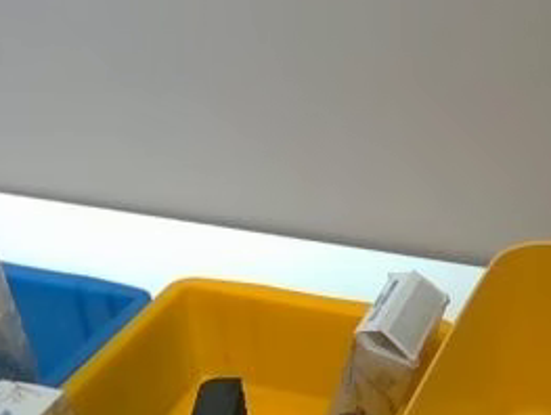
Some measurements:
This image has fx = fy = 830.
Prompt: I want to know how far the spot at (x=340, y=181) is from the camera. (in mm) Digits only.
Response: 673

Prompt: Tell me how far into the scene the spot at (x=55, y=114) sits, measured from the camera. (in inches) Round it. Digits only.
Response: 30

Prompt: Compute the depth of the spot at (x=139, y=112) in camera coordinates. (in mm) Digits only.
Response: 723

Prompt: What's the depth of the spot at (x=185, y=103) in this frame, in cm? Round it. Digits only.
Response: 70

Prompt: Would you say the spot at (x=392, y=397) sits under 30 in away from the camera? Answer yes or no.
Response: Yes

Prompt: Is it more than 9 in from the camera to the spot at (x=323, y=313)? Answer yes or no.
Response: Yes

